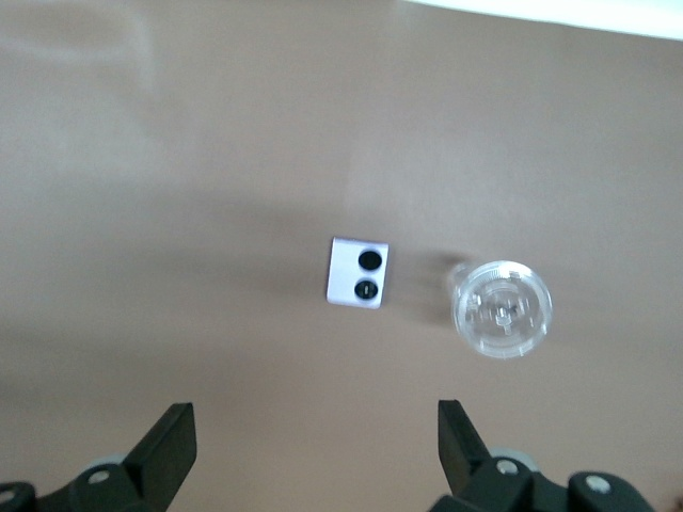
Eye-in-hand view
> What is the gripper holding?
Nothing
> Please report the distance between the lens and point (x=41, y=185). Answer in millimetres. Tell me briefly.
574 millimeters.
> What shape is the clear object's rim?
Round
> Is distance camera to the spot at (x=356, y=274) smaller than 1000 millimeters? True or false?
True
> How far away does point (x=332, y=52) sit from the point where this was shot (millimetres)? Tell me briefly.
Close to 529 millimeters.
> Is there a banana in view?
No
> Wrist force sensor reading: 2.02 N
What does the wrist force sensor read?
The wrist force sensor reads 2.02 N.
